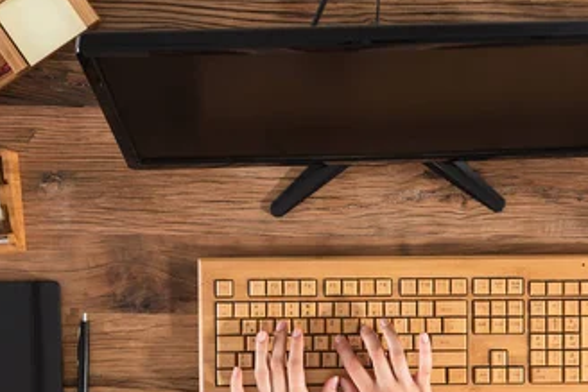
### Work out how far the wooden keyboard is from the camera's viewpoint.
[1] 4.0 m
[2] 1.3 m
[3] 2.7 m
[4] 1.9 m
[2]

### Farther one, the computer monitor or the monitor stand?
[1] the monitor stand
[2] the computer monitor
[1]

